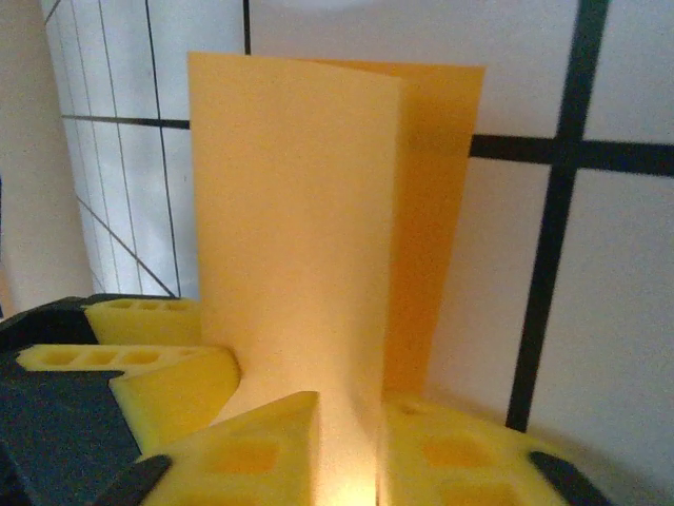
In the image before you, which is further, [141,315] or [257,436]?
[141,315]

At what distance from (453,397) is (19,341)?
157 mm

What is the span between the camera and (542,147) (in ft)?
0.21

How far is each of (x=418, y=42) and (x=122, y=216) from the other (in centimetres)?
31.3

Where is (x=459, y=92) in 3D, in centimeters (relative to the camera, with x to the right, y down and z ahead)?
(2.1, -2.9, 7.2)

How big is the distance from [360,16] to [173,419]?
0.384ft

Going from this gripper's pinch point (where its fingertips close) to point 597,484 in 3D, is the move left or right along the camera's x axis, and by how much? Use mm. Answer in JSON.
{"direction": "right", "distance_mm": 40}

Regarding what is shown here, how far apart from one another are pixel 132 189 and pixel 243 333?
202mm

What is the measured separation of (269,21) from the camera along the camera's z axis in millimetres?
115

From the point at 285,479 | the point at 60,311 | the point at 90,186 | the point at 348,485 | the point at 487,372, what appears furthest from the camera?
the point at 90,186

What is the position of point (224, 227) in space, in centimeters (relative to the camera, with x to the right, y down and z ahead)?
(-3.3, -0.9, 12.3)

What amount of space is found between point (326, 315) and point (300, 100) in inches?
1.91

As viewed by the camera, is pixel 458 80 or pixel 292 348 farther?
pixel 292 348

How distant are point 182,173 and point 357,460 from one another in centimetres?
15.1

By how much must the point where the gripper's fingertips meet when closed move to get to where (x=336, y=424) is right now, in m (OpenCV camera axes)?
(-0.002, 0.008, 0.013)

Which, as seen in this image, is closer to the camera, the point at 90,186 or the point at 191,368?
the point at 191,368

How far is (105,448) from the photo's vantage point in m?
0.12

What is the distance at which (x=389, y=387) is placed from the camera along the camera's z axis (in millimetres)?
92

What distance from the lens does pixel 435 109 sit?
0.246ft

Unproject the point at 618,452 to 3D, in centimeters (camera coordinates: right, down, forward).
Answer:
(4.3, 3.0, 6.3)

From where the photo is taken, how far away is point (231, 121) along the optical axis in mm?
108

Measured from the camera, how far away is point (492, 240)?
73 millimetres

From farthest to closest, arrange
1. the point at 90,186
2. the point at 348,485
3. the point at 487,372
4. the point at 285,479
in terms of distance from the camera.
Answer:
the point at 90,186 > the point at 348,485 > the point at 487,372 > the point at 285,479

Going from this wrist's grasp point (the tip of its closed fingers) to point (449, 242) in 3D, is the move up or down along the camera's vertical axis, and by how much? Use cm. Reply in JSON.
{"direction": "up", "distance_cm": 3.7}

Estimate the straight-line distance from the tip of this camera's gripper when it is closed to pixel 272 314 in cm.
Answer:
3.6

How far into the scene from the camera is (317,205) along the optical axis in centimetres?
9.2

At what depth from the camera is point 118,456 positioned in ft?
0.38
